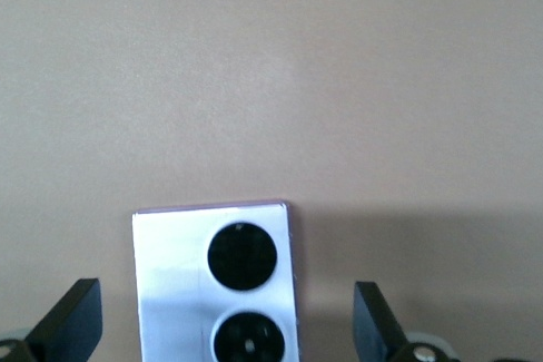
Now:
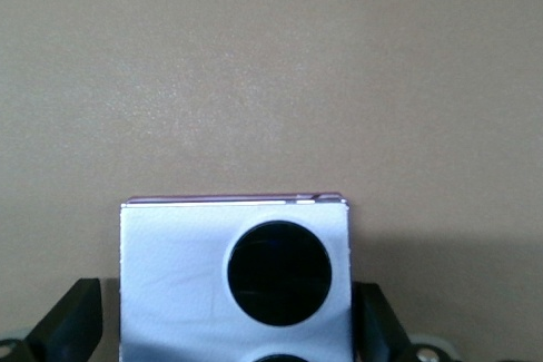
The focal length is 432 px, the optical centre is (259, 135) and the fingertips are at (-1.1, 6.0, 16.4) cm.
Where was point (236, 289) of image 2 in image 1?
[213, 268]
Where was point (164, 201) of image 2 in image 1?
[162, 210]
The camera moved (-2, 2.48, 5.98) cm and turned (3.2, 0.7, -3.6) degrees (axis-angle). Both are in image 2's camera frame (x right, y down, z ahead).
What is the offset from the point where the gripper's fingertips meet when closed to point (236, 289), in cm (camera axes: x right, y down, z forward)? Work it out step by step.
Same point in image 1: (213, 268)
Lens distortion: small
With the camera's turn undone = (213, 268) rotated by (-3.2, -0.7, 3.6) degrees = (198, 292)
Shift in x = 198 - 236 = -38 px
Pixels from centre = 198 - 259 = -61 px
Depth = (focal length * move right - pixels from centre * move ahead) / shift = (432 * (-2) - (-61) * 5.98) / (-38) = (-864 - (-364.78)) / (-38) = -499.22 / (-38) = 13.1 cm
Right of the camera = (x - centre x) * depth / focal length = (236 - 259) * 13.1 / 432 = -0.7 cm
Down from the camera = (y - centre y) * depth / focal length = (289 - 135) * 13.1 / 432 = 4.7 cm
Offset = (right, down, depth) - fingertips = (-0.7, 4.7, 13.1) - (-1.1, 6.0, 16.4) = (0.4, -1.3, -3.3) cm
Between the fingers? maybe
